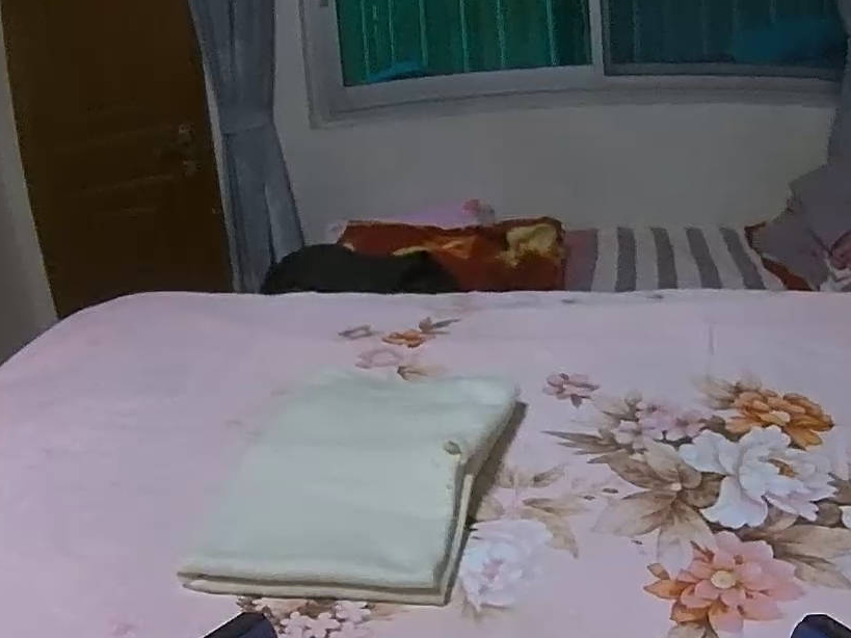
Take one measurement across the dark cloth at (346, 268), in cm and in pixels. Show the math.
Real size ~ 37.2 cm
Edges: (269, 269), (444, 268)
Size in pixels = sqrt((444 - 269)**2 + (269 - 268)**2) = 175 px
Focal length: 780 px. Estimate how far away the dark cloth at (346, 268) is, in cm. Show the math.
Depth = focal length * real size / size in pixels = 780 * 37.2 / 175 = 165.8 cm
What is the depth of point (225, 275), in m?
2.404
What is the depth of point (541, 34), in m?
2.095
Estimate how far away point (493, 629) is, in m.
0.440
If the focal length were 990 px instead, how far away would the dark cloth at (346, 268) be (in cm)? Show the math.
Depth = focal length * real size / size in pixels = 990 * 37.2 / 175 = 210.4 cm
